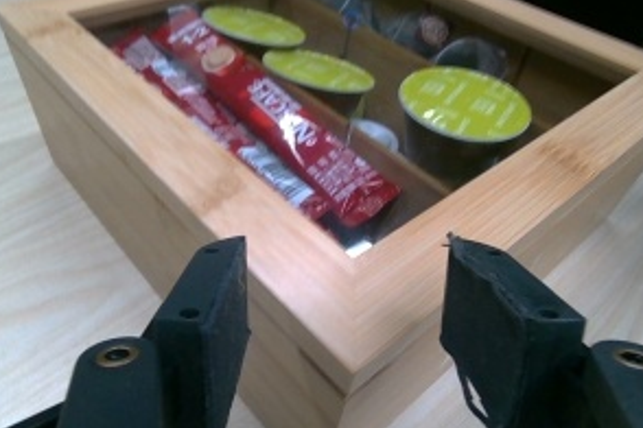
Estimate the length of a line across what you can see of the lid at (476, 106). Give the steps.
Physical size ~ 5.3 cm
Edge pixels: (399, 91), (530, 117)
Size in pixels = sqrt((530 - 399)**2 + (117 - 91)**2) = 134 px
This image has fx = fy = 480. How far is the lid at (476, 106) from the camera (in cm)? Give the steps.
Depth = focal length * physical size / size in pixels = 480 * 5.3 / 134 = 19.0 cm
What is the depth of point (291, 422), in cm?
15.0
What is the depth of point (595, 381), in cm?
6.4
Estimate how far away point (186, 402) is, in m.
0.075
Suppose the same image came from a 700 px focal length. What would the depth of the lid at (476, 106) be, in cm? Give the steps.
Depth = focal length * physical size / size in pixels = 700 * 5.3 / 134 = 27.7 cm
